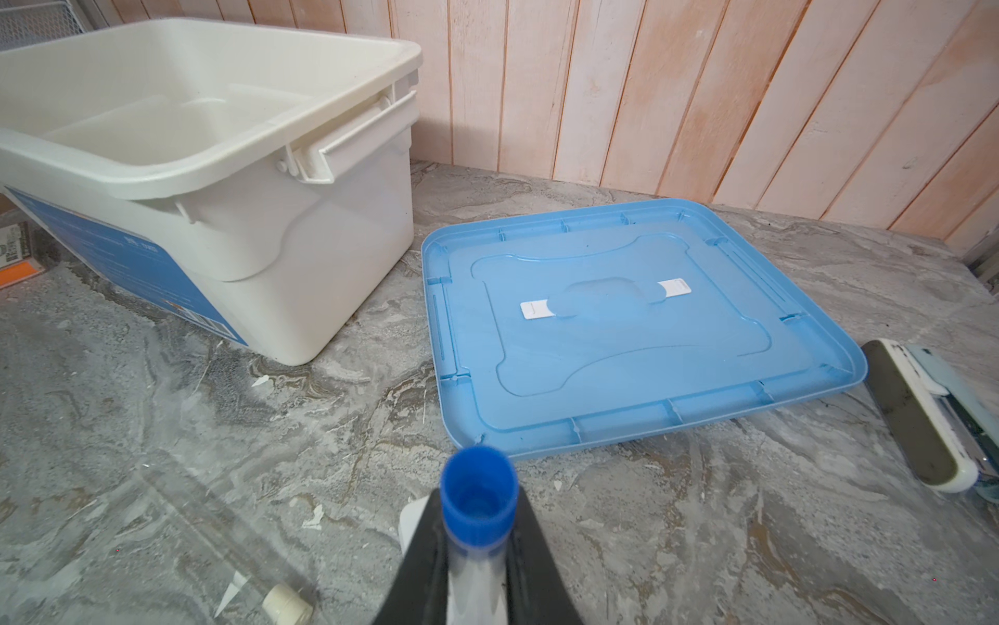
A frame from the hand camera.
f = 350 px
1. In a Cartesian frame with y pointing up over the image, would subtracting the y of the blue cap at [480, 487] from the y of the blue lid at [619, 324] give a positive or negative number? Answer in JSON.
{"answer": "positive"}
2. To get the bin at [247, 207] out of the picture by the longest sideways route, do I slide it left or right? Answer in JSON.
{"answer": "right"}
3. With a depth crop keeping only points closer than some threshold, which of the blue lid or the blue cap at [480, 487] could be kept while the other is removed? Answer in JSON.
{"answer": "the blue cap"}
4. Is the statement that the blue cap at [480, 487] outsizes the blue lid in real life untrue? Answer in JSON.
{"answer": "yes"}
5. If each object's y is its pixel distance from the top edge of the image, which is farther from zero, the blue cap at [480, 487] or the blue lid? Answer in JSON.
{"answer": "the blue cap"}
6. Does the blue lid fail to be farther from the camera than the blue cap at [480, 487]? Answer in JSON.
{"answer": "no"}
